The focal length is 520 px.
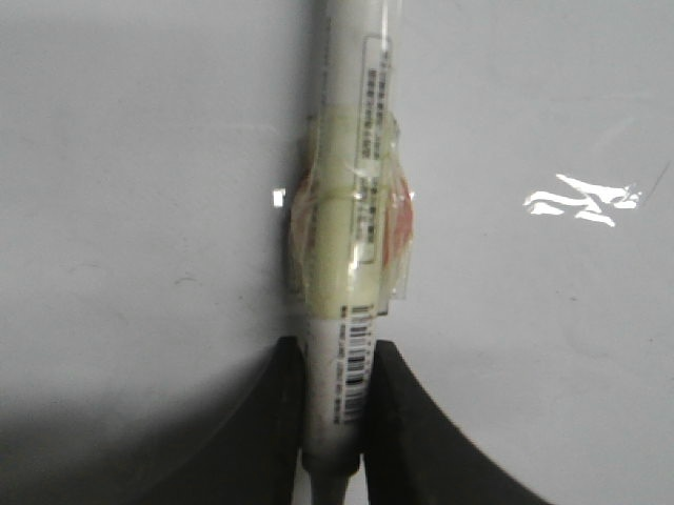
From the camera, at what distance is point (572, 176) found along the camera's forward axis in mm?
137

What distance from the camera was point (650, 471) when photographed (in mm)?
162

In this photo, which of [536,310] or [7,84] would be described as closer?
[7,84]

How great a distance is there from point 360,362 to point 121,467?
0.222 ft

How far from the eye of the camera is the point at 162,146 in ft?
0.381

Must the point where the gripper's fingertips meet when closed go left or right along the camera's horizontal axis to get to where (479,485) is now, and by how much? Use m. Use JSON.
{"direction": "right", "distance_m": 0.018}

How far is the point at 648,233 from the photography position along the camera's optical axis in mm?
145

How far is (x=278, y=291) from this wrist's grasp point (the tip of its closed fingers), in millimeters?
25

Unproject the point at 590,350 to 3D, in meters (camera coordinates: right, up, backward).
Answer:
(0.071, -0.034, -0.148)

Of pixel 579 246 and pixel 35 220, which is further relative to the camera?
pixel 579 246

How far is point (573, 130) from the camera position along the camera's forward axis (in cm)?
13.5

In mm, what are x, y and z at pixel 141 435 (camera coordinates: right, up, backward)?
(-47, -49, -126)

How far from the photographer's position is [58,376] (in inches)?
4.72

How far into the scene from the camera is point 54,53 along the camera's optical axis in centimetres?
10.9

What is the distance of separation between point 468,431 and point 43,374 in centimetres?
10.7

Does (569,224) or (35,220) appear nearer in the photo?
(35,220)

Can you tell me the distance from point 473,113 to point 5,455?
136 mm

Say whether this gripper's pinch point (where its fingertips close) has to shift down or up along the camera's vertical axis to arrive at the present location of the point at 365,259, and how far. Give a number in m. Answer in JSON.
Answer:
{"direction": "up", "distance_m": 0.028}

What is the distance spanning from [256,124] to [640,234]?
4.27 inches

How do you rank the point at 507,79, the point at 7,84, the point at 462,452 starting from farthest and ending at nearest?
1. the point at 507,79
2. the point at 7,84
3. the point at 462,452

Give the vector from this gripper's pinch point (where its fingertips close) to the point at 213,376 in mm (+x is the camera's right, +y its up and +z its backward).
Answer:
(-30, -2, -11)

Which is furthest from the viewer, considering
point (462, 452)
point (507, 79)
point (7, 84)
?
point (507, 79)

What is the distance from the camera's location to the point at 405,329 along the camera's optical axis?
0.442 feet

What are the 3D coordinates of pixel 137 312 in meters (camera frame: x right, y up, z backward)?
(-0.046, -0.019, -0.121)

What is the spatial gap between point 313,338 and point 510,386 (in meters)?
0.070

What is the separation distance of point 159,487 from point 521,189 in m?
0.108

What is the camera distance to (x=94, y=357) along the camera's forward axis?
12.1cm
